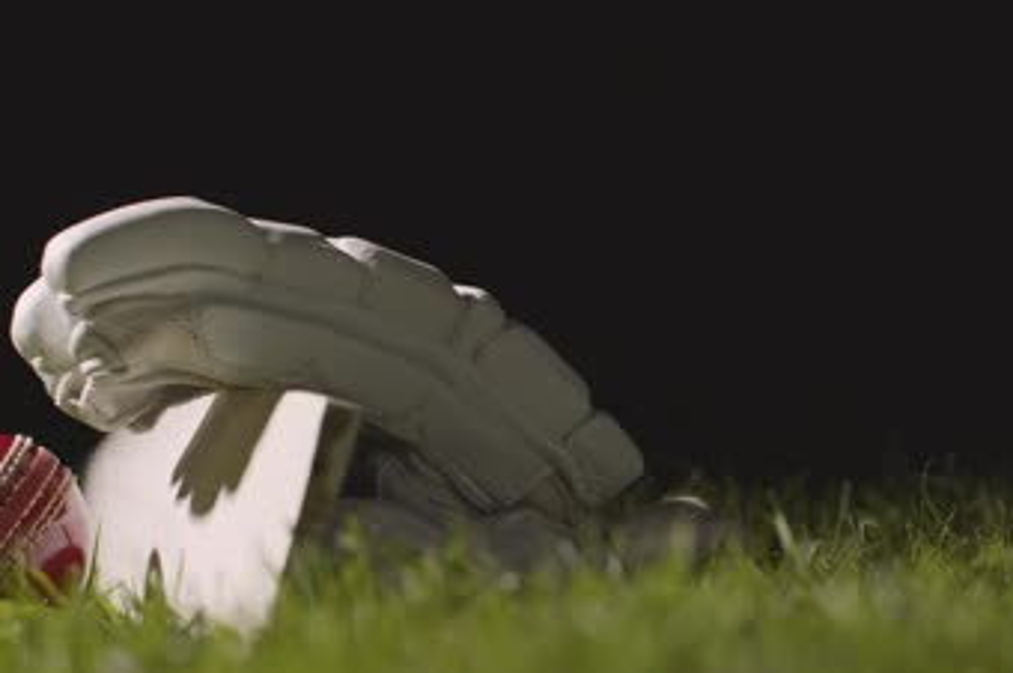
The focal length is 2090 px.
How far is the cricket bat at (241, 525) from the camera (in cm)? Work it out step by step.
Edge pixels: (83, 490), (340, 490)
Actual size: about 25.7 cm
Apparent size = 340 - 83 = 257 px
Distance from the camera = focal length * actual size / apparent size = 2090 * 25.7 / 257 = 209.0 cm
